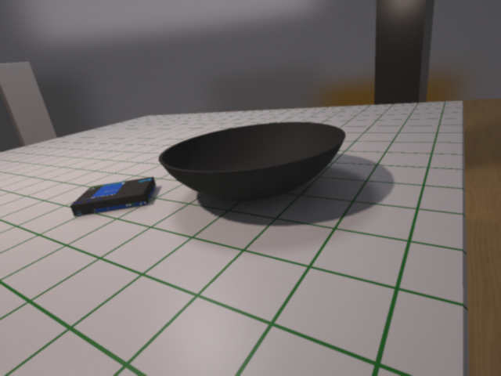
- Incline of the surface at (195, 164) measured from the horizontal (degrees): 46
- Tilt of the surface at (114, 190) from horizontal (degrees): 0
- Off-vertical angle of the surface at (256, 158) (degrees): 56
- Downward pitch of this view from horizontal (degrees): 22
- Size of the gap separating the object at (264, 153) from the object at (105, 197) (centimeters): 3.4
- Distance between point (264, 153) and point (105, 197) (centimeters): 17.5
